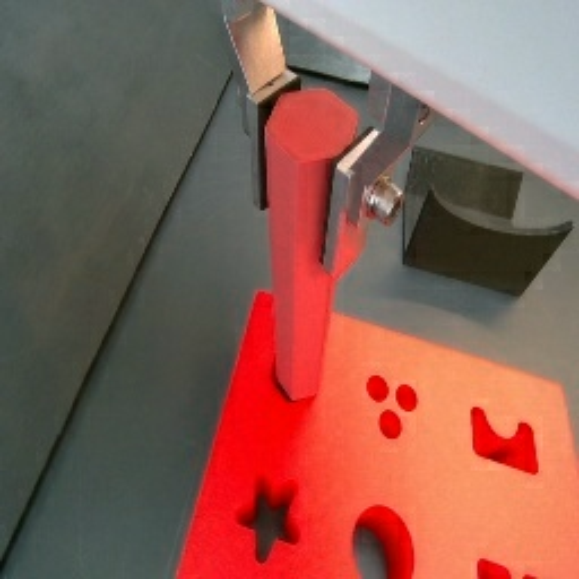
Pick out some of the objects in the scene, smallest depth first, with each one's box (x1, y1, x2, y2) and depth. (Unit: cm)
red shape sorter board: [179, 294, 579, 579]; 22.3 cm
black curved block: [403, 147, 572, 296]; 38.7 cm

